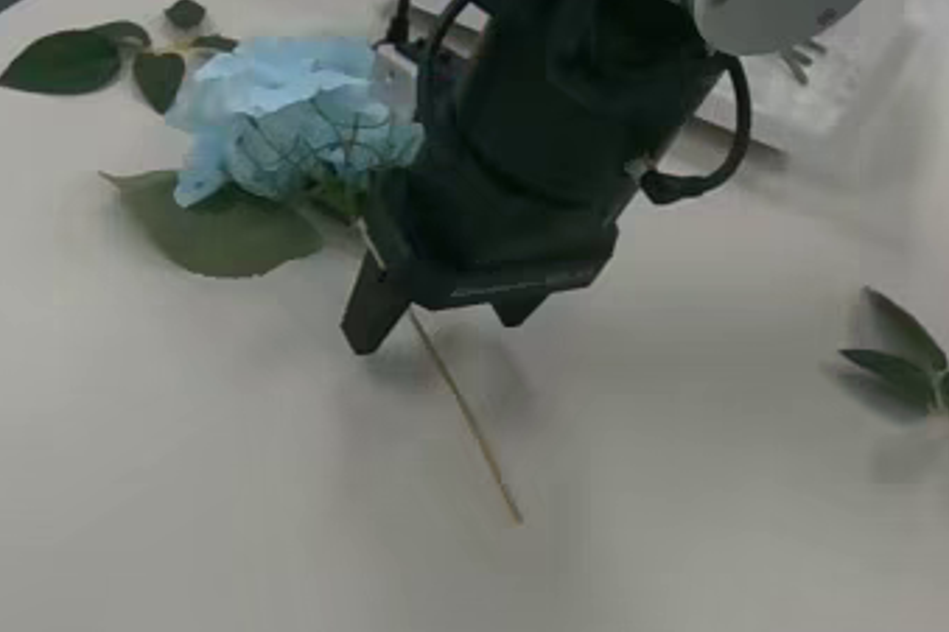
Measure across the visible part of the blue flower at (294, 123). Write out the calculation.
Real size ~ 8.0 cm
Edge pixels: (290, 41), (299, 197)
Size in the image = sqrt((299 - 290)**2 + (197 - 41)**2) = 156 px
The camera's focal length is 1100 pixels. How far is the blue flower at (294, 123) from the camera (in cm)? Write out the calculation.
Depth = focal length * real size / size in the image = 1100 * 8.0 / 156 = 56.4 cm
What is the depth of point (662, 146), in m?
0.415
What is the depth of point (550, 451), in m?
0.534
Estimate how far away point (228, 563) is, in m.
0.457
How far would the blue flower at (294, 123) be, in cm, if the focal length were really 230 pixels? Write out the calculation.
Depth = focal length * real size / size in the image = 230 * 8.0 / 156 = 11.8 cm
